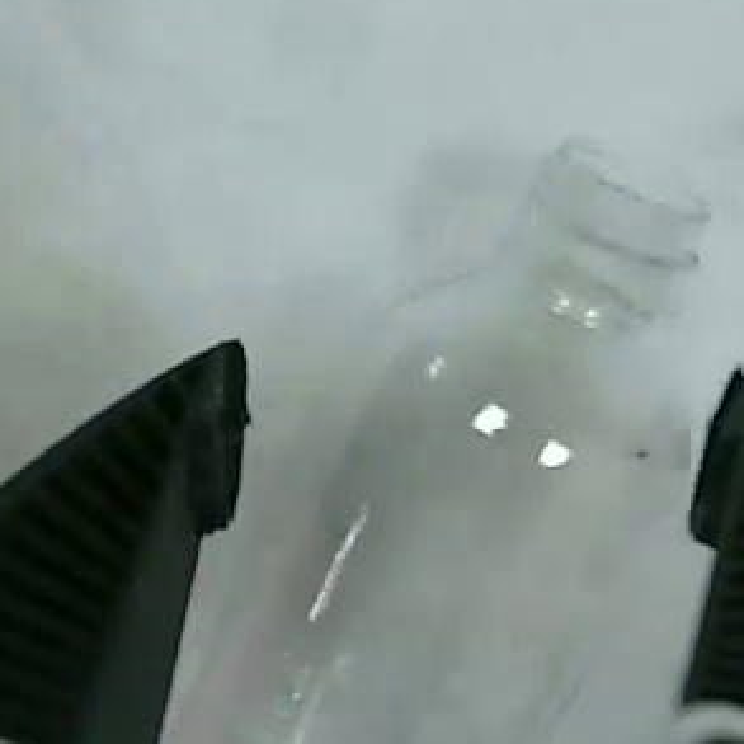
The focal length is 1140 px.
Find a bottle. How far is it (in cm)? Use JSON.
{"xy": [364, 722], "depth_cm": 17.3}
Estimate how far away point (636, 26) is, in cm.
14.0
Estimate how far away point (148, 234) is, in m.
0.160
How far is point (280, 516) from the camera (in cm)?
16.7
